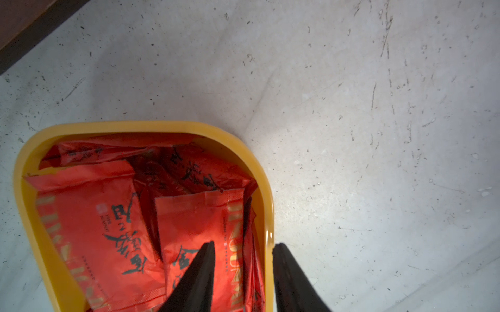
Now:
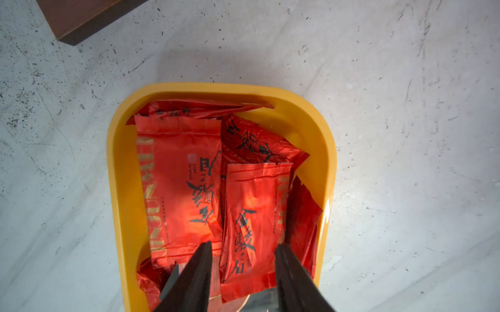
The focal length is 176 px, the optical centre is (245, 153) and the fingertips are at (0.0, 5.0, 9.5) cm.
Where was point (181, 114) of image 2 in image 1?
[93, 154]
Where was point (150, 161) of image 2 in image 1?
[55, 222]
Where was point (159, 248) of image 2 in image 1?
[101, 305]
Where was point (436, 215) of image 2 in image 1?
[417, 231]
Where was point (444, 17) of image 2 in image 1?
[408, 7]
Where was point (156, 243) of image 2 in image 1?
[95, 301]
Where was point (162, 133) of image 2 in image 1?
[65, 185]
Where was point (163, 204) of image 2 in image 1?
[86, 263]
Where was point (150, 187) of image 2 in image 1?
[65, 248]
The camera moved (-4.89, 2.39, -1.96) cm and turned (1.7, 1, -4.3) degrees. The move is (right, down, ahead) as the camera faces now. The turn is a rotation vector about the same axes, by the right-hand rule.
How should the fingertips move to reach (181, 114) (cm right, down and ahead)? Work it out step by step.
In image 1: (93, 154)
Lens distortion: small
With the camera's turn undone = (93, 154) rotated by (-1.7, -1, 4.3) degrees = (88, 148)
Shift in x = 88 - 181 = -93 px
Pixels from centre = 88 - 245 = -157 px
Depth = (focal length * move right - pixels from centre * move ahead) / shift = (176 * (-4.89) - (-157) * (-1.96)) / (-93) = (-860.64 - 307.72) / (-93) = -1168.36 / (-93) = 12.6 cm
Right of the camera = (x - centre x) * depth / focal length = (181 - 245) * 12.6 / 176 = -4.6 cm
Down from the camera = (y - centre y) * depth / focal length = (114 - 153) * 12.6 / 176 = -2.8 cm
Offset = (right, down, depth) - fingertips = (-4.6, -2.8, 12.6) - (0.0, 5.0, 9.5) = (-4.6, -7.8, 3.1) cm
Would the fingertips close on that exact spot? no
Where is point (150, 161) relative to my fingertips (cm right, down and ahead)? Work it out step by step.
In image 1: (55, 222)
Lens distortion: small
With the camera's turn undone = (55, 222) rotated by (-1.7, -1, 4.3) degrees = (41, 214)
Shift in x = 41 - 150 = -109 px
Pixels from centre = 41 - 245 = -204 px
Depth = (focal length * move right - pixels from centre * move ahead) / shift = (176 * (-4.89) - (-204) * (-1.96)) / (-109) = (-860.64 - 399.84) / (-109) = -1260.48 / (-109) = 11.6 cm
Right of the camera = (x - centre x) * depth / focal length = (150 - 245) * 11.6 / 176 = -6.3 cm
Down from the camera = (y - centre y) * depth / focal length = (161 - 153) * 11.6 / 176 = 0.5 cm
Offset = (right, down, depth) - fingertips = (-6.3, 0.5, 11.6) - (0.0, 5.0, 9.5) = (-6.3, -4.5, 2.1) cm
Would the fingertips close on that exact spot? no
